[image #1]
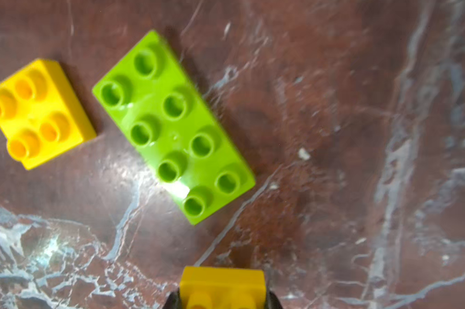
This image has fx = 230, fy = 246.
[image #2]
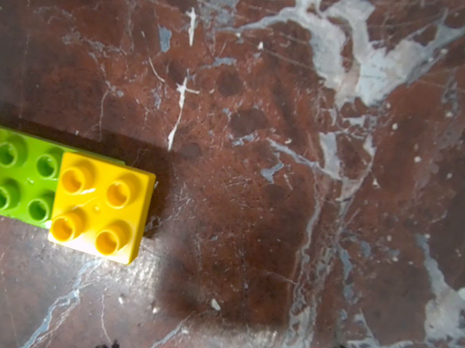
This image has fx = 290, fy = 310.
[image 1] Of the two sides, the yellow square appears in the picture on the left.
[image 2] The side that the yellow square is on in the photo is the left.
